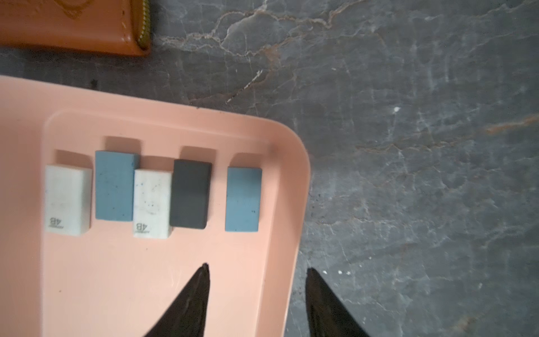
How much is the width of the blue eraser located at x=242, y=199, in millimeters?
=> 25 mm
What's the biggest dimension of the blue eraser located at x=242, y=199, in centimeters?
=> 4.5 cm
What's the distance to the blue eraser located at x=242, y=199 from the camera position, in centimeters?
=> 13.9 cm
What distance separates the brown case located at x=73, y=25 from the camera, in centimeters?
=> 10.3 cm
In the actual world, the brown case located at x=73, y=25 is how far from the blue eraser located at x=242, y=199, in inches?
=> 5.3 in
